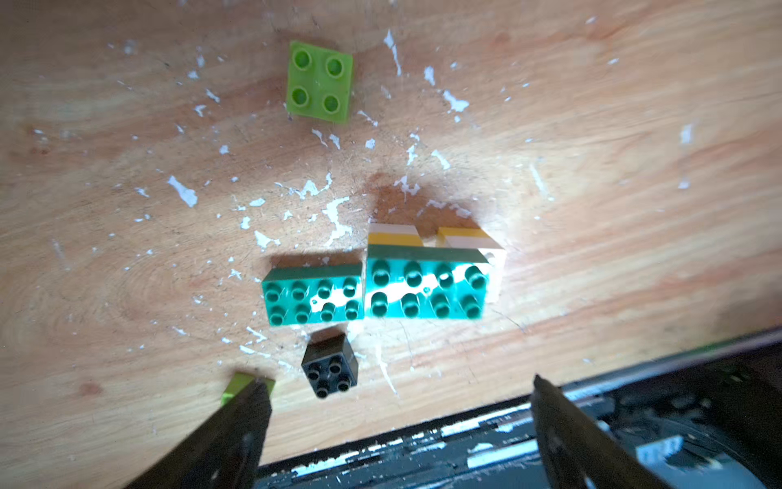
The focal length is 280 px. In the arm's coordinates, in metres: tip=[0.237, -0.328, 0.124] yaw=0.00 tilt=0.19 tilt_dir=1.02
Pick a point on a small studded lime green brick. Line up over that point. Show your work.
Small studded lime green brick: at (319, 67)
Going straight down, the gripper lands at: (386, 314)
Gap right in the picture ≈ -0.030 m
Gap up in the picture ≈ 0.113 m
Picture right, in the arm's axes = (cos(yaw), sin(yaw)) = (cos(0.00), sin(0.00)) = (1.000, 0.000)
Picture up, in the arm's axes = (-sin(yaw), cos(yaw)) = (0.000, 1.000)
Move = gap right × picture right + gap up × picture up = -0.030 × (1.000, 0.000) + 0.113 × (0.000, 1.000) = (-0.030, 0.113) m
Target = tip + move = (0.237, -0.328) + (-0.030, 0.113) = (0.207, -0.215) m
Length of the move = √((-0.030)² + 0.113²) = 0.117 m
Lined up to begin with (within 0.02 m)? 0.117 ≥ 0.02, so no
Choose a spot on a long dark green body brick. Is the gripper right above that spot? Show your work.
Long dark green body brick: at (308, 296)
Going straight down, the gripper lands at: (386, 314)
Gap right in the picture ≈ -0.048 m
Gap up in the picture ≈ -0.012 m (measured in the arm's xy plane; from this camera angle, the point appears above the landing spot)
Picture right, in the arm's axes = (cos(yaw), sin(yaw)) = (cos(0.00), sin(0.00)) = (1.000, 0.000)
Picture up, in the arm's axes = (-sin(yaw), cos(yaw)) = (0.000, 1.000)
Move = gap right × picture right + gap up × picture up = -0.048 × (1.000, 0.000) + (-0.012) × (0.000, 1.000) = (-0.048, -0.012) m
Target = tip + move = (0.237, -0.328) + (-0.048, -0.012) = (0.189, -0.340) m
Length of the move = √((-0.048)² + (-0.012)²) = 0.049 m
Lined up (within 0.02 m)? 0.049 ≥ 0.02, so no
